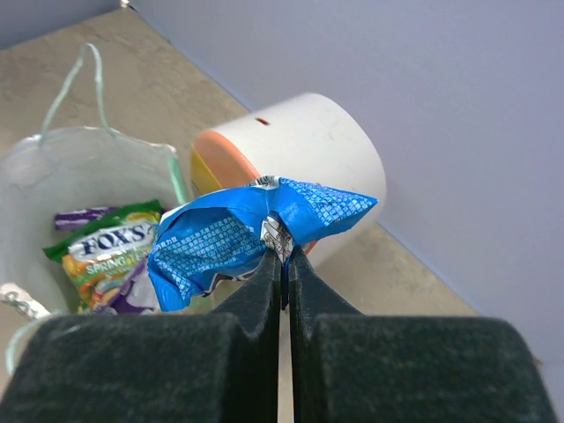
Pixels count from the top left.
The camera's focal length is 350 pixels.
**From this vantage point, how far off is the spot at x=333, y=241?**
431 millimetres

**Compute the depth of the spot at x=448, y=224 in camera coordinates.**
590 millimetres

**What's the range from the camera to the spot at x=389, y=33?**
463 millimetres

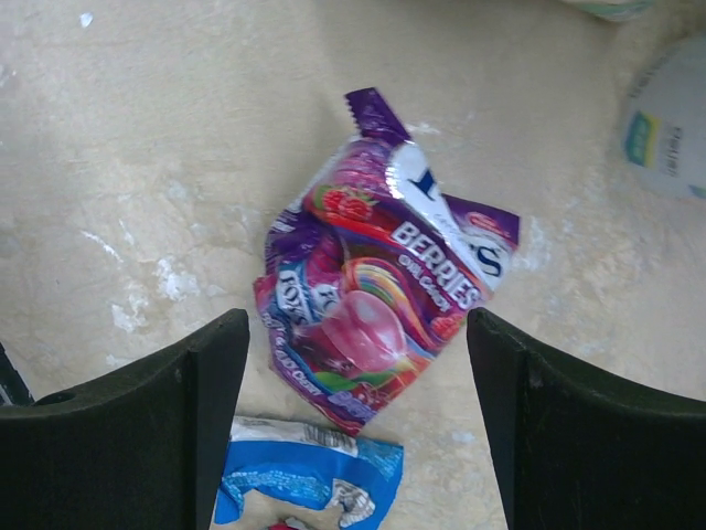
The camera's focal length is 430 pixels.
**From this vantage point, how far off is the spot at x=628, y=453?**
60 millimetres

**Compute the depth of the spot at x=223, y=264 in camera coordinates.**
222 millimetres

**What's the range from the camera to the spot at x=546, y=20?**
235 millimetres

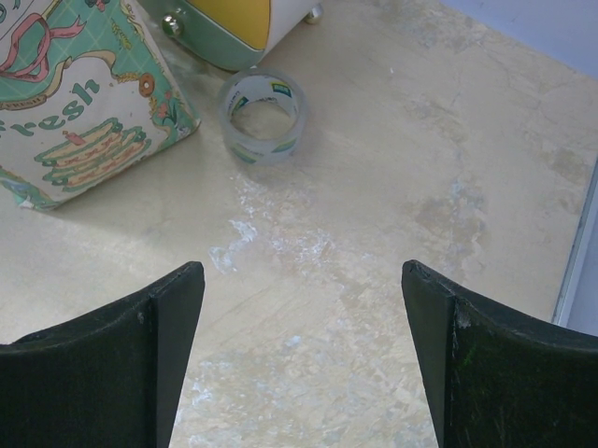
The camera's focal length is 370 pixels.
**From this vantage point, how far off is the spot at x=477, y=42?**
498 millimetres

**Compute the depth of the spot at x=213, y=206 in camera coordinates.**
398 millimetres

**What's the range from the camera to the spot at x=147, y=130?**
339 millimetres

